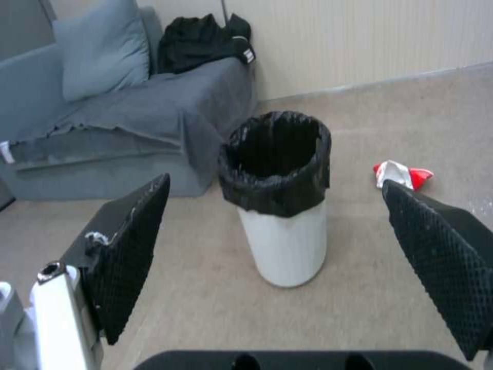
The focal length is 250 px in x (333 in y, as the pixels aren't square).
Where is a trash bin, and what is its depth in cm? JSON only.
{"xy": [275, 157], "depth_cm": 69.5}
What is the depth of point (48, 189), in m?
1.381
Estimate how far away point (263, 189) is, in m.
0.475
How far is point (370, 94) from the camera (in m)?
1.250
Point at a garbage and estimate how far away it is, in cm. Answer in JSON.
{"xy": [413, 178], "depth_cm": 70.8}
